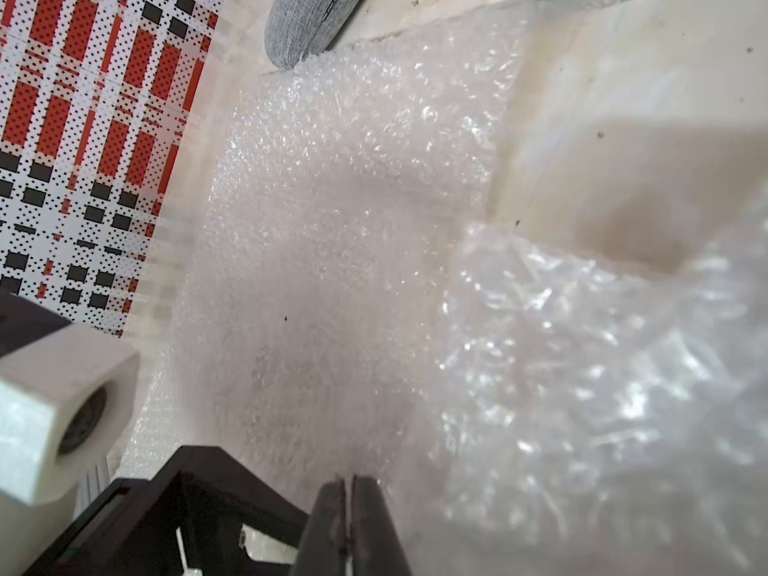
To land the fingertips on the bubble wrap at (679,485), translate the gripper 7.8 cm right, 0.0 cm up and 0.8 cm forward.
